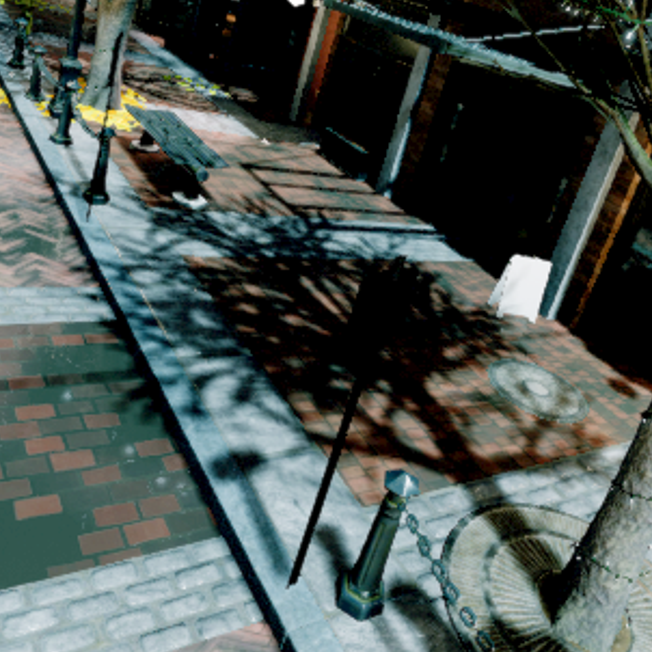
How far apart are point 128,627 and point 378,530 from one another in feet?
4.41

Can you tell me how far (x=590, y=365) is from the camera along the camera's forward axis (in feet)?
25.6

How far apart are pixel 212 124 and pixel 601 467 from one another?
9408 millimetres

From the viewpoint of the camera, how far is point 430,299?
8.26 m

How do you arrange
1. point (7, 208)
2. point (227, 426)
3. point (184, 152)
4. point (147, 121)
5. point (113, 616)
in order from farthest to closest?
point (147, 121) > point (184, 152) > point (7, 208) > point (227, 426) > point (113, 616)

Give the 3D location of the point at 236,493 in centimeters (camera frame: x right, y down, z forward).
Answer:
(-54, 101, 466)

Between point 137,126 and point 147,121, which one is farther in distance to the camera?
point 137,126

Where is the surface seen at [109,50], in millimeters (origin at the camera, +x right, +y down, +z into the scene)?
(-3489, -4500, 10980)

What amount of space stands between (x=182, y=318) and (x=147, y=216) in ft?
7.42

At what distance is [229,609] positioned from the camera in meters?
4.11

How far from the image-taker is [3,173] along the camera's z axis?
845 centimetres

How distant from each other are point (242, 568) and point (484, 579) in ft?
4.92

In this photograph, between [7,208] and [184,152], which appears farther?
[184,152]

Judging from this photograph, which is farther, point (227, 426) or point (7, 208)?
point (7, 208)

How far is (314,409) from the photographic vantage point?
5.71 meters

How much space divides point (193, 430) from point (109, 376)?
3.20ft

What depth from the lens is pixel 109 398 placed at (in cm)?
538

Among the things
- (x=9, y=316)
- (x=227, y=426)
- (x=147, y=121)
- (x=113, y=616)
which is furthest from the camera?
(x=147, y=121)

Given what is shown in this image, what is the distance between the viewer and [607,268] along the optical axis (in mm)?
8231

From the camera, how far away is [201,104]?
45.5 feet

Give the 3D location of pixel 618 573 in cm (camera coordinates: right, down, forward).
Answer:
(169, 138, 408)

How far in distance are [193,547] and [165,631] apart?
1.85ft

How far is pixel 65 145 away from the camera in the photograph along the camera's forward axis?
9.46 meters
